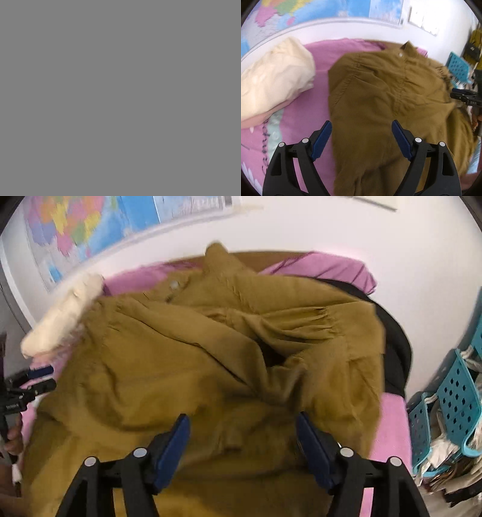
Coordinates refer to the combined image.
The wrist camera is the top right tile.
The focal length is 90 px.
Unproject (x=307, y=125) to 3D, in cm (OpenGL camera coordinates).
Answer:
(-11.3, -5.4, -16.4)

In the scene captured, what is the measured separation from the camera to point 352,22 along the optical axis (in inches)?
9.50

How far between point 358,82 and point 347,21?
0.25 metres

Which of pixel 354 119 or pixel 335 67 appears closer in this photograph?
pixel 354 119

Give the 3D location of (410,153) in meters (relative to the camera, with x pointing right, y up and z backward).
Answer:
(0.040, -0.044, -0.059)

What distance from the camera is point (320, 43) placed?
0.27m

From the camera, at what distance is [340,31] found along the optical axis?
0.26 m

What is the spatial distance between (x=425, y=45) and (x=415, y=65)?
1.187 ft

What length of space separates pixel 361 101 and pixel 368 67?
0.07 metres

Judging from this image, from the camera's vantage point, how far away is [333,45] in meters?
0.28

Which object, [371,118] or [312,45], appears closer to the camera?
[371,118]

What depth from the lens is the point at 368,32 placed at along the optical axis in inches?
11.22

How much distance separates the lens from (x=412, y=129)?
0.14 metres

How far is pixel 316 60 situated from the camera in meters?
0.30

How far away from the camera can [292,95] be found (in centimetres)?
15.3

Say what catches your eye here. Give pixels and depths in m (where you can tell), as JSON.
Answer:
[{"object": "pink bed sheet", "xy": [319, 63], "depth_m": 0.309}, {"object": "cream folded garment", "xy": [276, 78]}, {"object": "large mustard-brown shirt", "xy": [384, 93], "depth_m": 0.164}]

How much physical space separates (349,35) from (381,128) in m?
0.32
